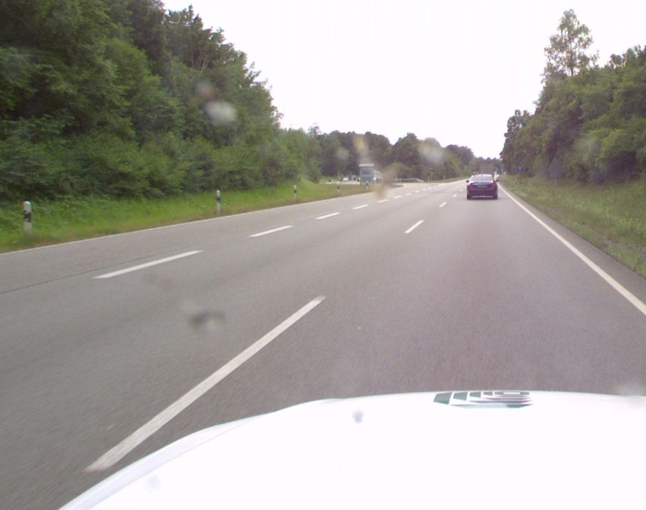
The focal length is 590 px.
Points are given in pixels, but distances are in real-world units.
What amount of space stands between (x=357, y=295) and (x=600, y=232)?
359 inches

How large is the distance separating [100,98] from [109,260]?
1771 centimetres

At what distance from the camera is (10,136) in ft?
76.0

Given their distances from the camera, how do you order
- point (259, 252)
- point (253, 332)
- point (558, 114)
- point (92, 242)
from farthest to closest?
point (558, 114)
point (92, 242)
point (259, 252)
point (253, 332)

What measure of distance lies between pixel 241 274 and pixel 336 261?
1.74m

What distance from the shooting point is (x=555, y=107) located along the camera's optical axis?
4485 centimetres

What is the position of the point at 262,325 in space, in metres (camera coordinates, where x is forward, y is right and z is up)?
(6.48, -0.54, -0.68)

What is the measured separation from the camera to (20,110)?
2719 centimetres

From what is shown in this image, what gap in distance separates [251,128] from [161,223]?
2791 centimetres

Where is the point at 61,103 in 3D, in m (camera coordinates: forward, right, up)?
(27.82, -10.61, 6.49)

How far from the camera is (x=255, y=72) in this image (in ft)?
175

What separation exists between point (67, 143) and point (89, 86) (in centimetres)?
259

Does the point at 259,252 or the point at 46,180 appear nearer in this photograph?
the point at 259,252

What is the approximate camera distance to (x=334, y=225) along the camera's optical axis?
18.6 meters

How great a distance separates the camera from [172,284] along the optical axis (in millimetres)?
9417

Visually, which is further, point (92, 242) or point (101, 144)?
point (101, 144)

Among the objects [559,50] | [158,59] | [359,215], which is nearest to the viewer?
[359,215]

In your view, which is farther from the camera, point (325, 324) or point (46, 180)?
point (46, 180)

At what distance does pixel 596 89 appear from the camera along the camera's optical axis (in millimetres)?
34520

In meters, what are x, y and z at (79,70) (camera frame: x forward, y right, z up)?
(27.66, -10.02, 7.93)

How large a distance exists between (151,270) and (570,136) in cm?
3878

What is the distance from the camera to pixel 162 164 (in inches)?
1135

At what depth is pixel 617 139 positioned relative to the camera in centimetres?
2693
